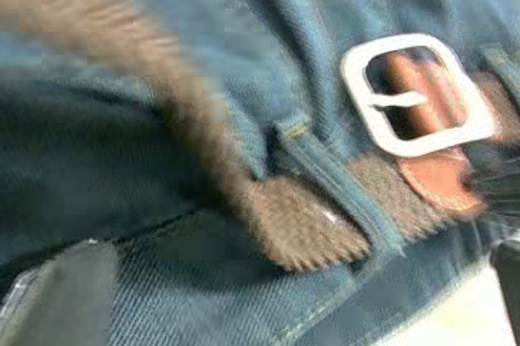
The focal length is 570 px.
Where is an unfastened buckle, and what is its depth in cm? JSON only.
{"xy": [371, 102], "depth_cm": 16.4}
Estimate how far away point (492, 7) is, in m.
0.22
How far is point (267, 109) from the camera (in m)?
0.14
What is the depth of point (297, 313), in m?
0.14
